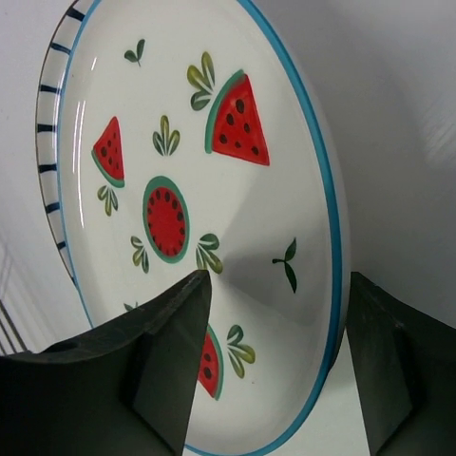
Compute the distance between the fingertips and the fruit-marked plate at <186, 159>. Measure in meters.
0.065 meters
